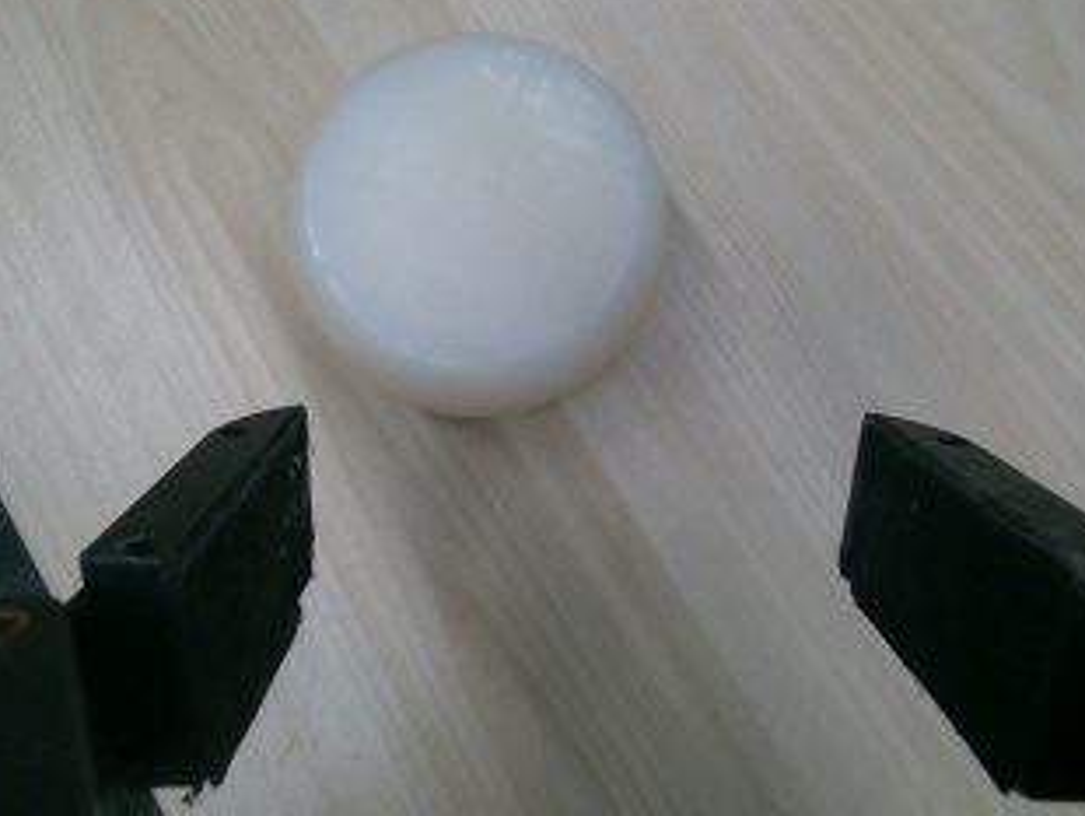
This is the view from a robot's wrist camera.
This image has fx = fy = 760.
**What gripper opening do I need for the white ball at pixel [481, 204]? I need it in cm.**
Looks like 6.2 centimetres.

